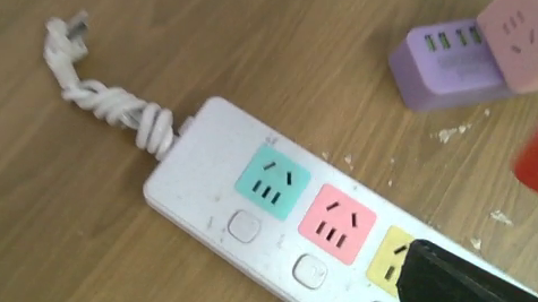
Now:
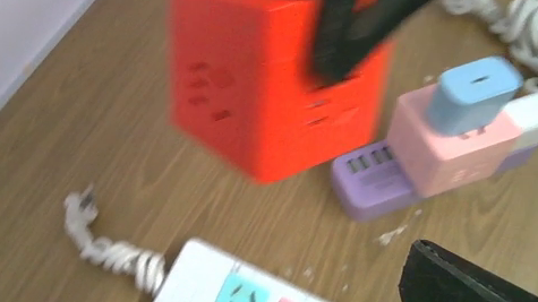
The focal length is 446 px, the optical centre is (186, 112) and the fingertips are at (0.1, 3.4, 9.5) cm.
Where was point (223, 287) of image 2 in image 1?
[253, 160]
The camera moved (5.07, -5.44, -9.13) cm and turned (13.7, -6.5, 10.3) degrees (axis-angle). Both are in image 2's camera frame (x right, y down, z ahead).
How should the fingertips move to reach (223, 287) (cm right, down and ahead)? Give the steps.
Match in image 1: (253, 160)
Lens distortion: small
Without the rotation = (253, 160) rotated by (-13.7, 6.5, -10.3) degrees = (329, 256)
Parallax in x = 329 - 223 = 106 px
Pixels from centre = 329 - 186 = 143 px
Depth = (focal length * move right - pixels from centre * move ahead) / parallax = (446 * 5.07 - 143 * (-9.13)) / 106 = (2261.22 - (-1305.59)) / 106 = 3566.81 / 106 = 33.6 cm
Right of the camera: about 2.8 cm
Down from the camera: about 13.4 cm
From the fingertips = (right, down, depth) - fingertips = (2.8, 13.4, 33.6) - (0.1, 3.4, 9.5) = (2.7, 10.0, 24.1) cm
Between the fingers? no
